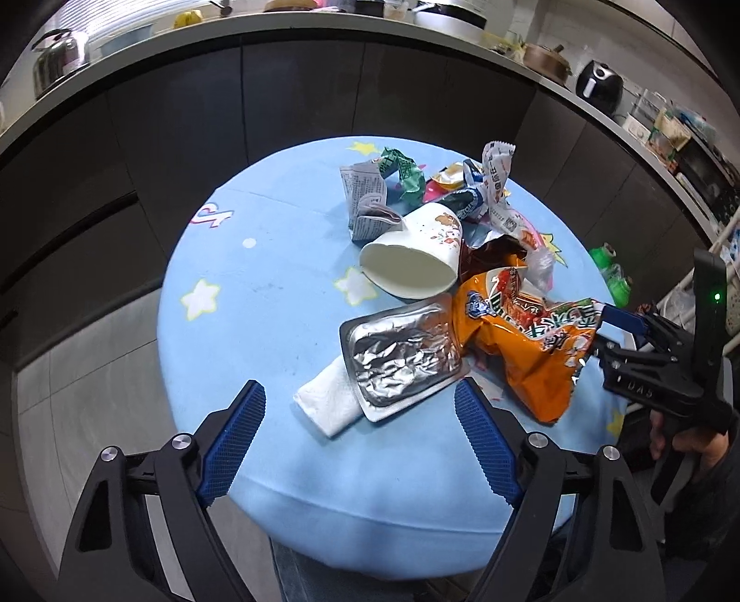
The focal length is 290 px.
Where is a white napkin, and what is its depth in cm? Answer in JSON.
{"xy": [327, 400], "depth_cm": 17.2}
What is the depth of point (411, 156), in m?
0.390
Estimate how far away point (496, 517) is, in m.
0.148
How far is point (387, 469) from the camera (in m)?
0.164
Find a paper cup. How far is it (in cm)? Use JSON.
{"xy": [412, 262], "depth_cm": 20.7}
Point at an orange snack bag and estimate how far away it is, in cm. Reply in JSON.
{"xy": [543, 343], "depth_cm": 17.4}
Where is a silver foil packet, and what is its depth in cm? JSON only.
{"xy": [402, 354], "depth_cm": 18.9}
